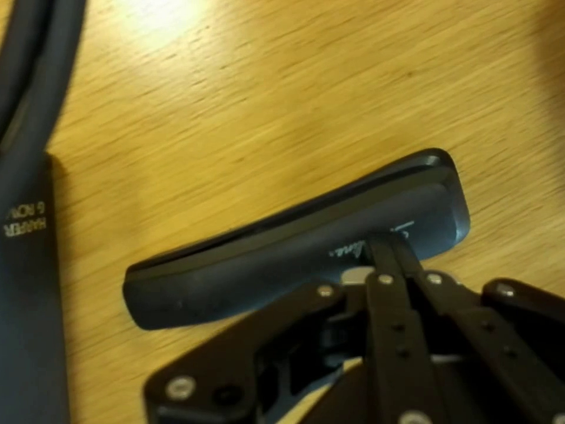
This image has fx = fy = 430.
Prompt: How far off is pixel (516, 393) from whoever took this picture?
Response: 7 cm

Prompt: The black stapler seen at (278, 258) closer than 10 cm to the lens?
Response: No

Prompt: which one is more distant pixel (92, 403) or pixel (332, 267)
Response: Pixel (92, 403)

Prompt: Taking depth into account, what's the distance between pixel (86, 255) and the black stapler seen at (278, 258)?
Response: 11 cm

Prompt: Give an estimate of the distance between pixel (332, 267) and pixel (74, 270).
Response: 14 cm

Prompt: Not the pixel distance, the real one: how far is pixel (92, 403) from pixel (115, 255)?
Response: 8 cm

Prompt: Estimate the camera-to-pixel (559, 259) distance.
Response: 22 cm

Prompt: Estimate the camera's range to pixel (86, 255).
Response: 23 cm

